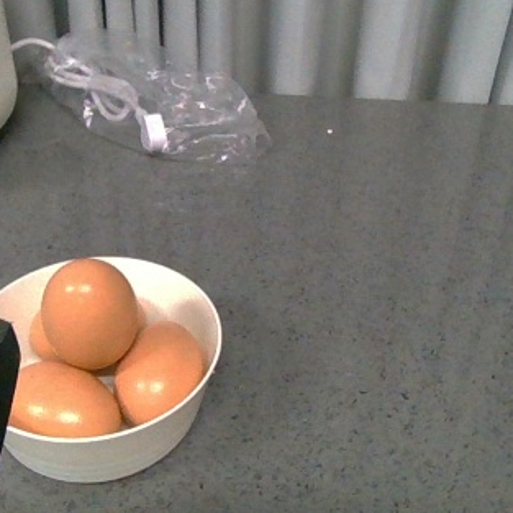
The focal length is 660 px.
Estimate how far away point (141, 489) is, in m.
0.285
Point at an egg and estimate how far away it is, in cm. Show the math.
Location: (159, 371)
Edges: (121, 407), (191, 336)
Span in pixels = √((191 - 121)² + (407 - 336)²) = 100 px
Physical span ≈ 4.5 cm
Depth = focal length · physical span / span in pixels = 660 · 4.5 / 100 = 29.7 cm
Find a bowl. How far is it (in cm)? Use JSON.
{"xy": [115, 456], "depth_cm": 26.6}
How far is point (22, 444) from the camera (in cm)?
26.3
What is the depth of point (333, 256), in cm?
43.9
